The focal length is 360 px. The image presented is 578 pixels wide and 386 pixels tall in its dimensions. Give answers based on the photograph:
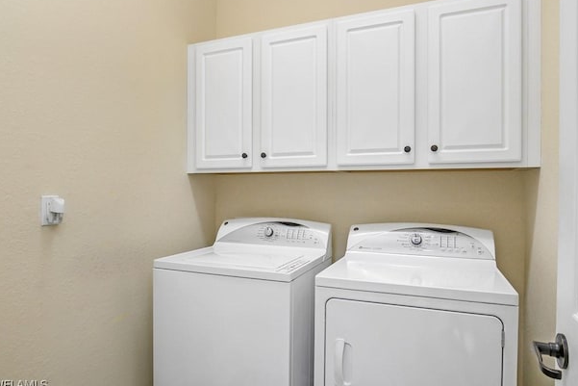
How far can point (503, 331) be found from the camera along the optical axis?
117cm

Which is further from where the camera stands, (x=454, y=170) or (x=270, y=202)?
(x=270, y=202)

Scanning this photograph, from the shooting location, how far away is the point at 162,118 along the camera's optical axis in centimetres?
188

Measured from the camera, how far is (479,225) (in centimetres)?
178

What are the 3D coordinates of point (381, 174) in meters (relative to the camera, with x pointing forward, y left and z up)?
(1.96, -0.50, 0.10)

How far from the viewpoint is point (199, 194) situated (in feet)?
7.20

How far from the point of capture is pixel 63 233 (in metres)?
1.41

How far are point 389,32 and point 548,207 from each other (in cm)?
96

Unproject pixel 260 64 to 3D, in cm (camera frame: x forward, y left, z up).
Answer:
(188, 15, 66)

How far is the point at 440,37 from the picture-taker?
153cm

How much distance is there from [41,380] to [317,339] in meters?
1.03

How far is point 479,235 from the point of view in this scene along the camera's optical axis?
5.49 feet

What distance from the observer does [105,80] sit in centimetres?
156

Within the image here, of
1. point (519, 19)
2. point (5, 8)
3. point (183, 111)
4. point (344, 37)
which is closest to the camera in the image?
point (5, 8)

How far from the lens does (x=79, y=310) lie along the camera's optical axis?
1.48 metres

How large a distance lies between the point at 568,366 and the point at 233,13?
2.34 metres

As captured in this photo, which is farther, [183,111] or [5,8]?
[183,111]

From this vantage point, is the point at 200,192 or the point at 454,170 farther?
the point at 200,192

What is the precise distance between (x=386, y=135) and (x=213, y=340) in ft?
3.81

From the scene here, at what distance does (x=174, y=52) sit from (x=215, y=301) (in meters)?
1.32

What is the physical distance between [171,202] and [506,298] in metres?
1.57

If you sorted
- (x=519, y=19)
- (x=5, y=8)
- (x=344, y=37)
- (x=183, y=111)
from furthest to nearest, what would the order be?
(x=183, y=111)
(x=344, y=37)
(x=519, y=19)
(x=5, y=8)

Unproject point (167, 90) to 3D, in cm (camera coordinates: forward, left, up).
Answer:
(191, 64, 54)
